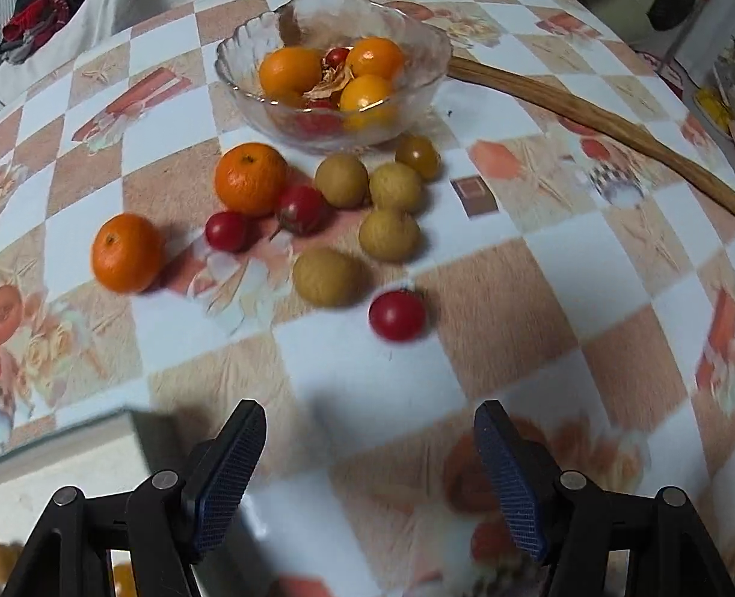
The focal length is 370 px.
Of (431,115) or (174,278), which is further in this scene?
(431,115)

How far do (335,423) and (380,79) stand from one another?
0.169 meters

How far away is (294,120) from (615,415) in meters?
0.210

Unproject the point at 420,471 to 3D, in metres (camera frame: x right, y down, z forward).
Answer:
(0.022, 0.071, 0.140)

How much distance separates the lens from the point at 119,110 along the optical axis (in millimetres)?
207

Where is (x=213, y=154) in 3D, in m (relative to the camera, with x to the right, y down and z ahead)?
(-0.090, -0.084, 0.192)

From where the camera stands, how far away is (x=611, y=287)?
173 millimetres

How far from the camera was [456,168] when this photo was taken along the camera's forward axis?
0.635ft

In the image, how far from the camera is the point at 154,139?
0.196 metres

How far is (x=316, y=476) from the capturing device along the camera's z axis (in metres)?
0.137

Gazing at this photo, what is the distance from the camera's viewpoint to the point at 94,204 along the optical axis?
0.179 m

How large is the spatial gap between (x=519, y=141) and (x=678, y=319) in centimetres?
15.1

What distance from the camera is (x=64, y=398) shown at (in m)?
0.140

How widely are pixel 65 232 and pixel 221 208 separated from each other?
0.111 m

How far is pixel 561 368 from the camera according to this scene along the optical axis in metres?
0.157

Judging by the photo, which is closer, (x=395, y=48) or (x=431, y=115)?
(x=395, y=48)

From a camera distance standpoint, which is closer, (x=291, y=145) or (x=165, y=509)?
(x=165, y=509)

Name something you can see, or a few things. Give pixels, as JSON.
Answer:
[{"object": "glass bowl", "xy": [231, 64]}]
